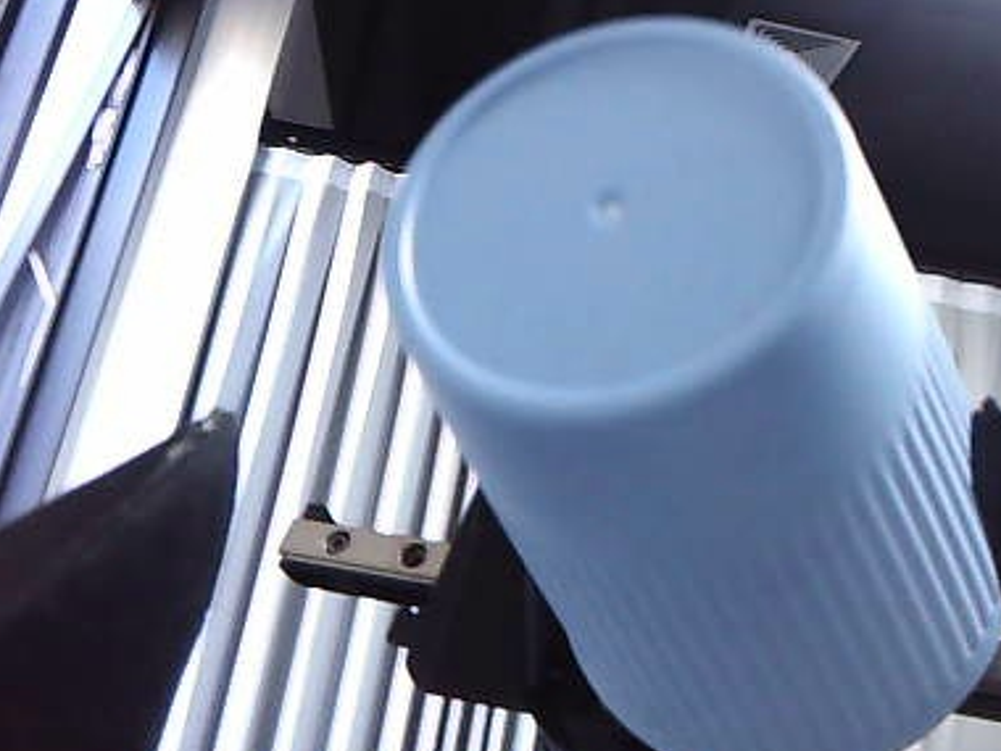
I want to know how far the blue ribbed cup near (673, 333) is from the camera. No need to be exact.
Maybe 13 centimeters.
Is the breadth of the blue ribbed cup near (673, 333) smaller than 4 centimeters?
No
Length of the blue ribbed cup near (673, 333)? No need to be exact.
Maybe 11 centimeters.
